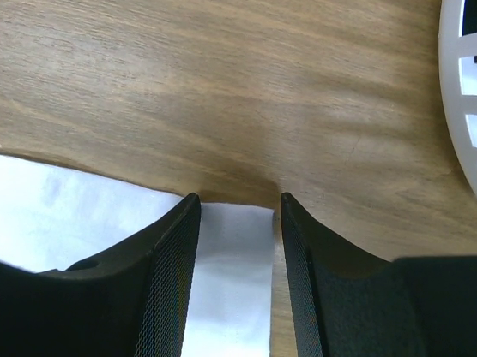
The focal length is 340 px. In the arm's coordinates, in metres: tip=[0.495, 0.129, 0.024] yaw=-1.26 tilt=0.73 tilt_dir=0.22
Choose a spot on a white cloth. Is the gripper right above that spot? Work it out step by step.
White cloth: at (45, 216)
Spot straight below the gripper: (237, 196)
Gap right in the image: about -0.086 m
Gap up in the image: about -0.006 m
Image right, in the arm's axes = (cos(yaw), sin(yaw)) = (cos(-1.26), sin(-1.26)) = (0.306, -0.952)
Image up, in the arm's axes = (-sin(yaw), cos(yaw)) = (0.952, 0.306)
Move = gap right * image right + gap up * image up = -0.086 * (0.306, -0.952) + (-0.006) * (0.952, 0.306) = (-0.032, 0.080) m
Goal = tip + move = (0.495, 0.129) + (-0.032, 0.080) = (0.463, 0.209) m
Distance to move = sqrt((-0.032)^2 + 0.080^2) = 0.086 m
Lined up (within 0.02 m)? 0.086 >= 0.02, so no
